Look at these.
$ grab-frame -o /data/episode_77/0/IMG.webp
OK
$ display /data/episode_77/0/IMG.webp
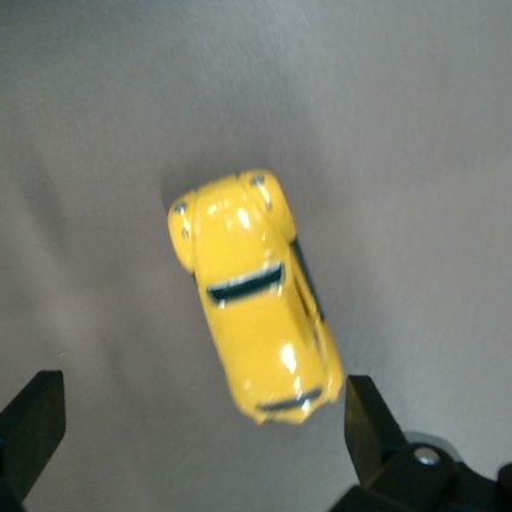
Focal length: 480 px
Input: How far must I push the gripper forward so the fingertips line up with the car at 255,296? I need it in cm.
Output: 1.4 cm.
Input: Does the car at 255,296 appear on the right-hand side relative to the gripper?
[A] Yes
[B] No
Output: [A] Yes
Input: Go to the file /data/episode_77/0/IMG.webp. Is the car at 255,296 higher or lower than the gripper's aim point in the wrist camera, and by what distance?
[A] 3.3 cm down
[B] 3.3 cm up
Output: [B] 3.3 cm up
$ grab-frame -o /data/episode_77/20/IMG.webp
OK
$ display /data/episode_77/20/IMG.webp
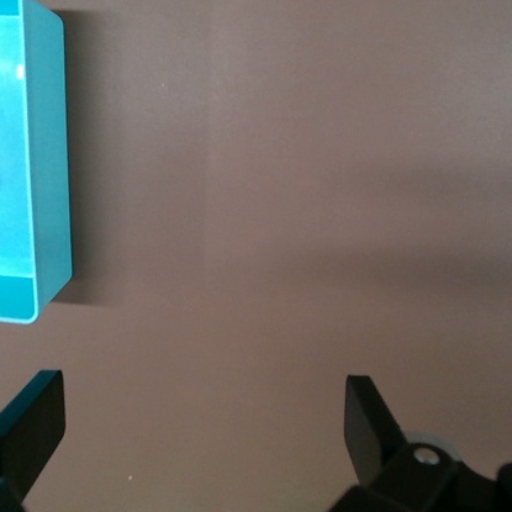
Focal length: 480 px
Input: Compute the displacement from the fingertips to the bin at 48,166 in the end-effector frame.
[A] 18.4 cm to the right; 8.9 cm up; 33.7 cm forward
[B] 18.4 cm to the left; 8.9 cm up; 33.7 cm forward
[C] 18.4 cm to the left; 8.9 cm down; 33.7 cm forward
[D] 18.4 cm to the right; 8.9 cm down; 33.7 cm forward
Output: [B] 18.4 cm to the left; 8.9 cm up; 33.7 cm forward
